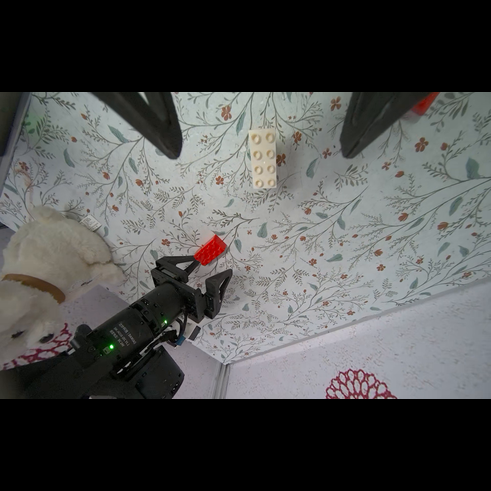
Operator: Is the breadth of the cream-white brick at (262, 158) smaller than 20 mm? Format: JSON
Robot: {"answer": false}
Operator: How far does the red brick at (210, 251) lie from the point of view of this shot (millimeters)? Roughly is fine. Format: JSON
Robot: {"answer_mm": 343}
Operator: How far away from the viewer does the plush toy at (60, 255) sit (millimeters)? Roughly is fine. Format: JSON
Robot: {"answer_mm": 322}
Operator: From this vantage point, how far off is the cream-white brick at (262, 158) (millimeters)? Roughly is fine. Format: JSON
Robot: {"answer_mm": 211}
